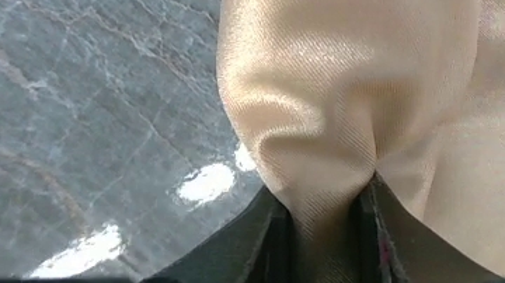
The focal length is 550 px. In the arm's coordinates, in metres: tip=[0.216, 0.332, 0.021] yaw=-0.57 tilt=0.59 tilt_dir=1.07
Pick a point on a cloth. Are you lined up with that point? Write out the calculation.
Cloth: at (435, 30)
Where the gripper would land: (327, 181)
Error right in the picture ≈ 0.027 m
Error up in the picture ≈ 0.042 m
Picture right, in the arm's axes = (cos(yaw), sin(yaw)) = (cos(-0.57), sin(-0.57)) = (0.842, -0.540)
Picture up, in the arm's axes = (-sin(yaw), cos(yaw)) = (0.540, 0.842)
Move = error right × picture right + error up × picture up = 0.027 × (0.842, -0.540) + 0.042 × (0.540, 0.842) = (0.045, 0.021) m
Target = tip + move = (0.216, 0.332) + (0.045, 0.021) = (0.261, 0.353) m
Length of the move = √(0.045² + 0.021²) = 0.050 m
Lined up (within 0.02 m)? 0.050 ≥ 0.02, so no
